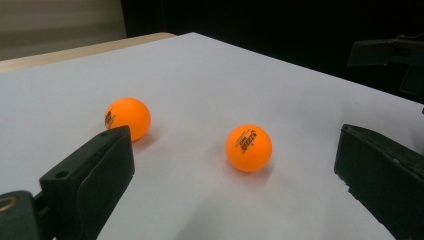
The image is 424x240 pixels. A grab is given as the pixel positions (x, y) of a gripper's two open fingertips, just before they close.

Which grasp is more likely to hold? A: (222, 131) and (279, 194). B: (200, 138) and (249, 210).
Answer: A

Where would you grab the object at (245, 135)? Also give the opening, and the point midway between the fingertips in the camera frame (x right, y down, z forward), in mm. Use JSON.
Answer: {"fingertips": [[215, 137], [282, 185]], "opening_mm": 73, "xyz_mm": [30, 35, 189]}

